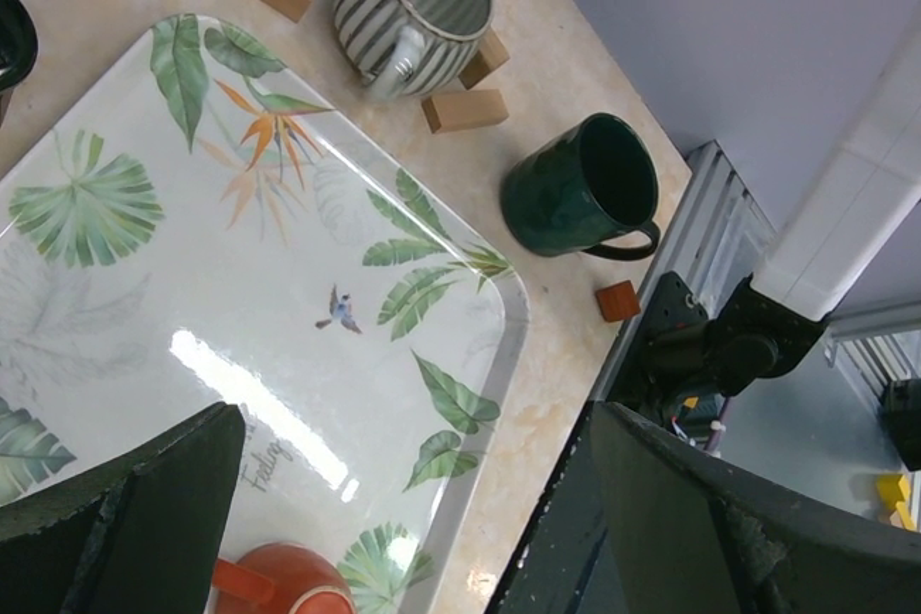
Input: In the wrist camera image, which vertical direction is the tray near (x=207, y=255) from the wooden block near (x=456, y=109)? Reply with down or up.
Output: down
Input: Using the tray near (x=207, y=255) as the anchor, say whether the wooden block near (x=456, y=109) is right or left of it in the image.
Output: right
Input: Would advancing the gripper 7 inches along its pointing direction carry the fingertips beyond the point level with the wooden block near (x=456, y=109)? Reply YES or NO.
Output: NO
